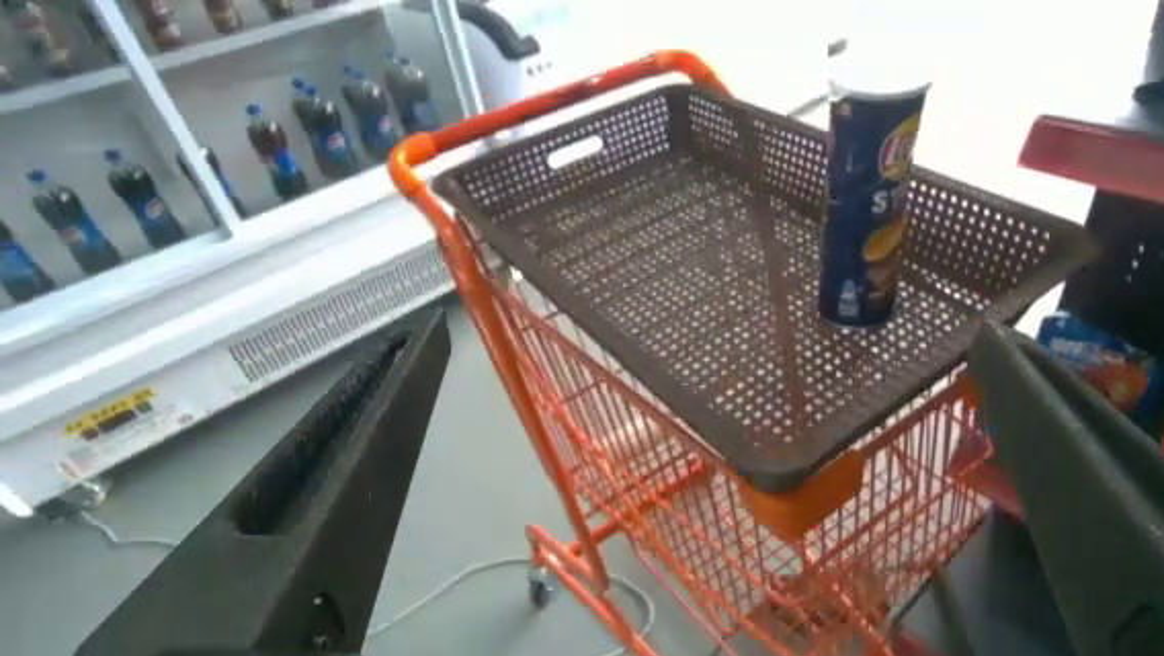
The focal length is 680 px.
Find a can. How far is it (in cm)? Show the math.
Position in the image: (871, 193)
Edges: (829, 196), (904, 207)
Span in the image = sqrt((904 - 829)^2 + (207 - 196)^2) = 76 px
Physical span ≈ 5.5 cm
Depth = focal length * physical span / span in the image = 680 * 5.5 / 76 = 49.2 cm
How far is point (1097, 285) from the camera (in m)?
0.791
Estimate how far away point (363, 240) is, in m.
1.708
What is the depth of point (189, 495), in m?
1.581
